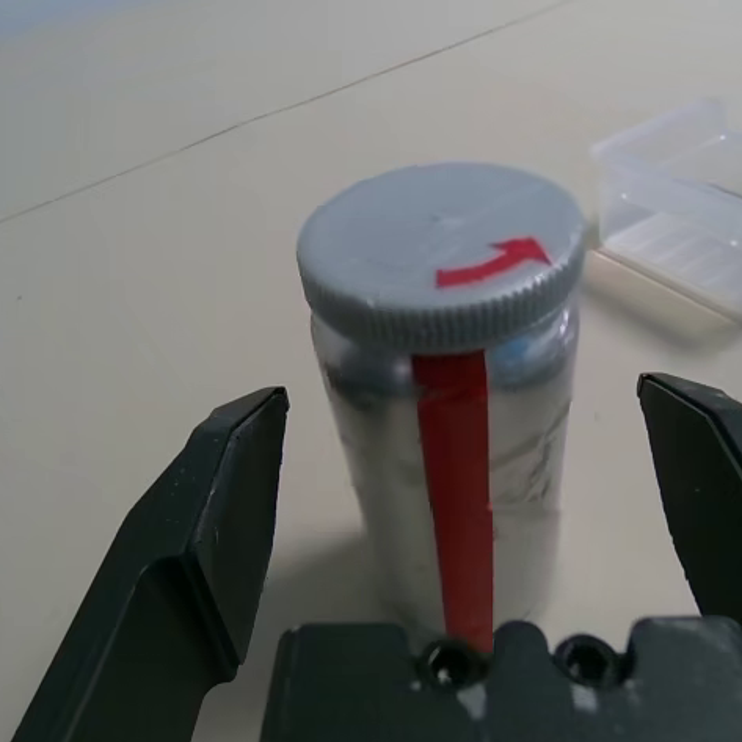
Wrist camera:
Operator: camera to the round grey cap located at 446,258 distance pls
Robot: 9.7 centimetres.
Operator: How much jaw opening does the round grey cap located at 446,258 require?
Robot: 4.7 centimetres.
